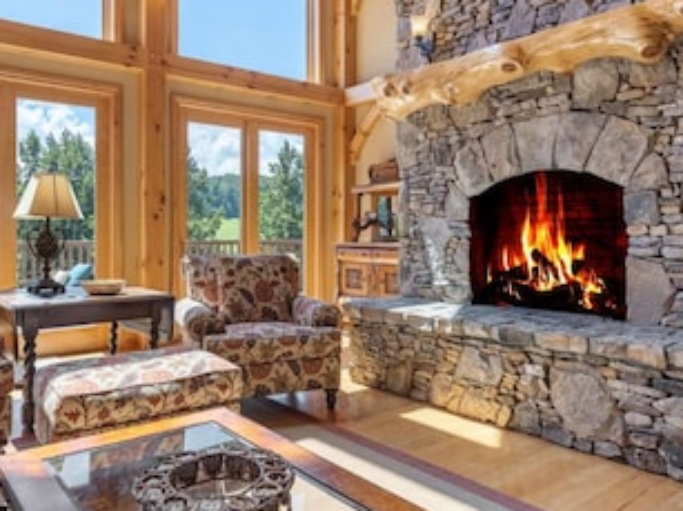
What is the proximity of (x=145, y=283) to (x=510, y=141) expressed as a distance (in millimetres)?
3224

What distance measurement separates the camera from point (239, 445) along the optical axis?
1.85 m

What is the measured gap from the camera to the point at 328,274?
6.87 m

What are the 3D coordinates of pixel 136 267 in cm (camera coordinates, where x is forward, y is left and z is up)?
(526, 179, -10)

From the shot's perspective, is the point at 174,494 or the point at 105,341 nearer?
the point at 174,494

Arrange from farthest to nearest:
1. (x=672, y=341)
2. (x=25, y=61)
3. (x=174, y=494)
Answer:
1. (x=25, y=61)
2. (x=672, y=341)
3. (x=174, y=494)

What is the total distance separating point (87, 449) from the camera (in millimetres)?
1822

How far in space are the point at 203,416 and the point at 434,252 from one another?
2.67 m

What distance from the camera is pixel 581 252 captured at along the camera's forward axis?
12.7 feet

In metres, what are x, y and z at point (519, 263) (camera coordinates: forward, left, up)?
(4.20, -1.18, -0.05)

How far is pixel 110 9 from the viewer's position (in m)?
5.12

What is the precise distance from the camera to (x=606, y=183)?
3722mm

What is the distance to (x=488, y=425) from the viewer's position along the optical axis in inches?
135

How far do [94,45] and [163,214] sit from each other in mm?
1495

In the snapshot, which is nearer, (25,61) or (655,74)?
(655,74)

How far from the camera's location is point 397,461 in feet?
9.38

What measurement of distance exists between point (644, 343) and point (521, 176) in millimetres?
1563

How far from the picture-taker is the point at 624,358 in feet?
9.47

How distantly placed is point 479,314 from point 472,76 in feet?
4.99

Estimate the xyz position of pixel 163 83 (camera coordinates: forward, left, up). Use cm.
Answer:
(535, 158, 152)

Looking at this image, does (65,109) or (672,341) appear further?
(65,109)

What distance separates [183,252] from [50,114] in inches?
63.5

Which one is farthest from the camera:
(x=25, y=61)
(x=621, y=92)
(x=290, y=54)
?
(x=290, y=54)
